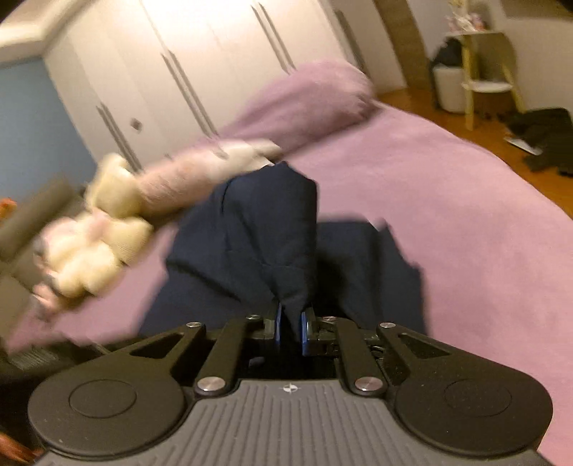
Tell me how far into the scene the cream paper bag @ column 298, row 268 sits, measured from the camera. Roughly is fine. not in view
Work out which of the spot at column 330, row 331 and the spot at column 432, row 38 is closer to the camera. the spot at column 330, row 331
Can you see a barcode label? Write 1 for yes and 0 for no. 0
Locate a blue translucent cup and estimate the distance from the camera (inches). not in the image
